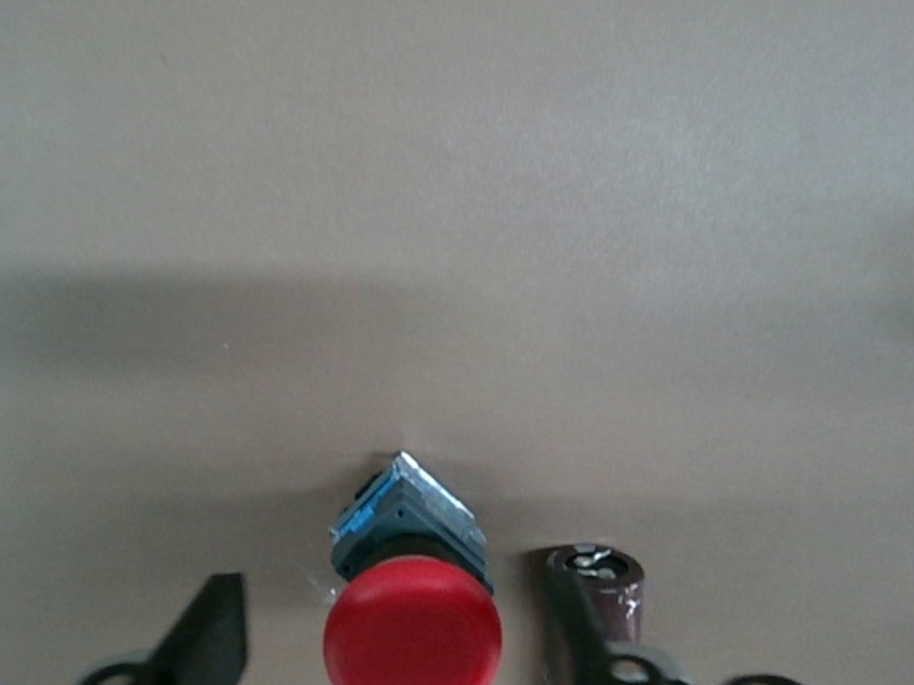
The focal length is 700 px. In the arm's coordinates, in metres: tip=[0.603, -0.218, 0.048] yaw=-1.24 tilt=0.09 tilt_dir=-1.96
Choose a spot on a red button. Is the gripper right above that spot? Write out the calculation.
Red button: at (411, 646)
Going straight down, the gripper lands at: (395, 602)
Offset right in the image ≈ 0.003 m
Offset up in the image ≈ 0.001 m
Image right, in the arm's axes = (cos(yaw), sin(yaw)) = (cos(-1.24), sin(-1.24)) = (0.325, -0.946)
Image up, in the arm's axes = (-sin(yaw), cos(yaw)) = (0.946, 0.325)
Move = offset right · image right + offset up · image up = 0.003 · (0.325, -0.946) + 0.001 · (0.946, 0.325) = (0.002, -0.003) m
Target = tip + move = (0.603, -0.218) + (0.002, -0.003) = (0.605, -0.221) m
Length of the move = √(0.002² + (-0.003)²) = 0.004 m
Lined up (within 0.02 m)? 0.004 < 0.02, so yes
